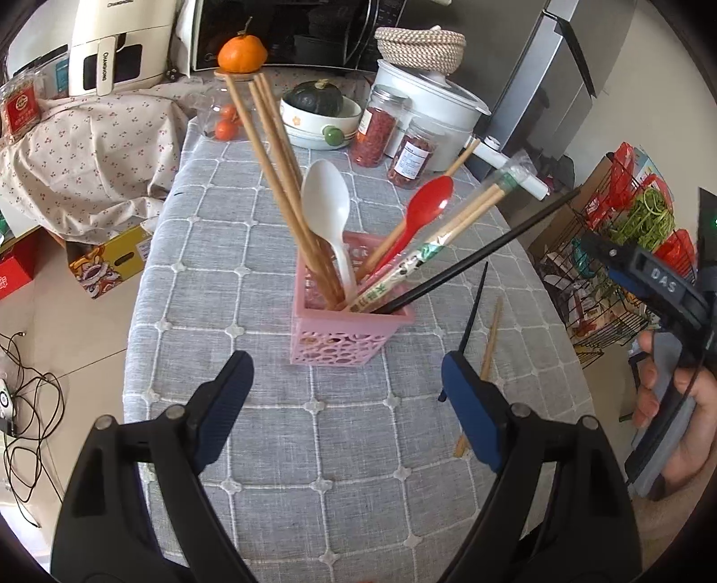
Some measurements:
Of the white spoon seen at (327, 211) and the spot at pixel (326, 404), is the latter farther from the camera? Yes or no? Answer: Yes
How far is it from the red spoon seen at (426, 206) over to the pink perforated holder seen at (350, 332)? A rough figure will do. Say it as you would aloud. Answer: One hundred three millimetres
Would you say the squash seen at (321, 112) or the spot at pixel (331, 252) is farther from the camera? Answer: The squash seen at (321, 112)
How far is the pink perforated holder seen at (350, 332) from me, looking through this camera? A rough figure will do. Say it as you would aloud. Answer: One hundred eighty-five millimetres
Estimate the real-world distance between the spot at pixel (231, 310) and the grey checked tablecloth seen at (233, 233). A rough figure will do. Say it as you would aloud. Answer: Ninety-nine millimetres
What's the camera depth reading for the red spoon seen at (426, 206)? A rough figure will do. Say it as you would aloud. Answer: One hundred eighty-six millimetres
